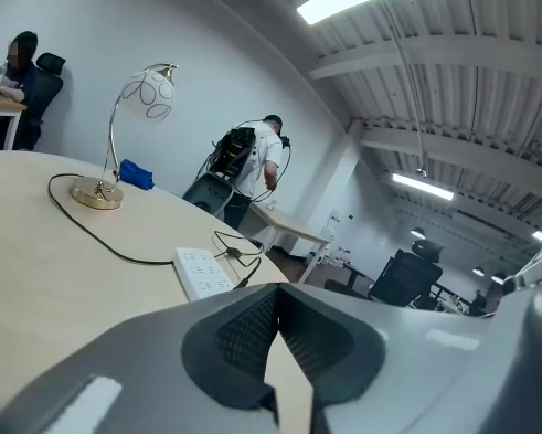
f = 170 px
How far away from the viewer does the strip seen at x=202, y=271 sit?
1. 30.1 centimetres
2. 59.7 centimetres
1
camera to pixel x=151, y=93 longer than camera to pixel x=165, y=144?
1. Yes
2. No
2
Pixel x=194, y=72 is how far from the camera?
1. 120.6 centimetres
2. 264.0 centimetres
1
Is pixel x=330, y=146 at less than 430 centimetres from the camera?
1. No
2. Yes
2
